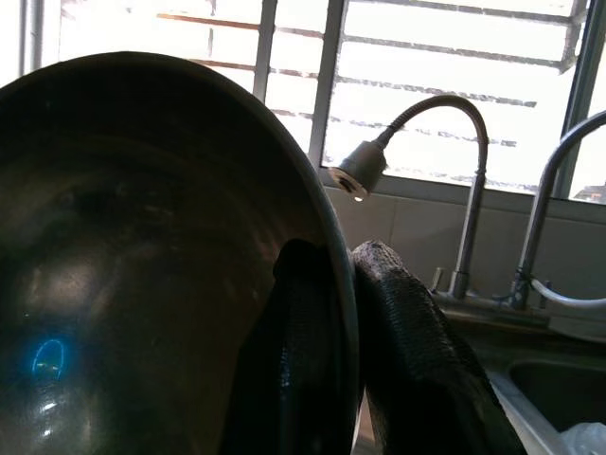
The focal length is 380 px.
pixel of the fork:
not in frame
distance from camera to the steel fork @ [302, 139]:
no steel fork in this image
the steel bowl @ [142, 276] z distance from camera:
13.3 cm
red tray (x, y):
not in view
